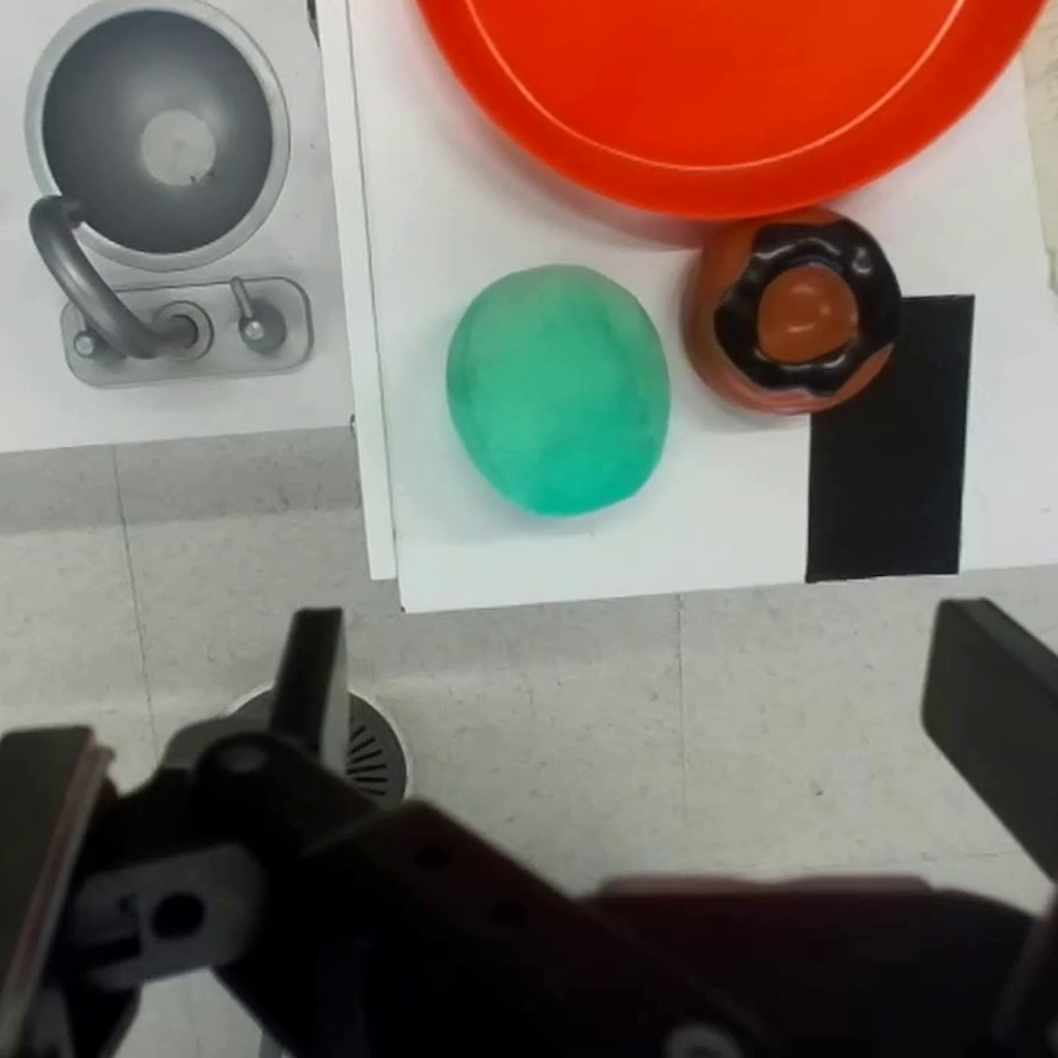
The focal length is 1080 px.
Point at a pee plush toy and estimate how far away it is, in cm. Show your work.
Position in the image: (557, 388)
Opposite edges: (558, 265), (558, 516)
Size in pixels = 516 - 265 = 251 px
True size ≈ 6.7 cm
Distance = focal length · true size / size in pixels = 1080 · 6.7 / 251 = 28.8 cm
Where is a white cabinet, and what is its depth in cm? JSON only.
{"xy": [742, 515], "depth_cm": 34.3}
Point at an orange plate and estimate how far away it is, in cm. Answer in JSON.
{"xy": [742, 88], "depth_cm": 30.9}
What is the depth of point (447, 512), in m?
0.34
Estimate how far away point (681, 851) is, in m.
1.27
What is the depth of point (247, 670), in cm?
120.4
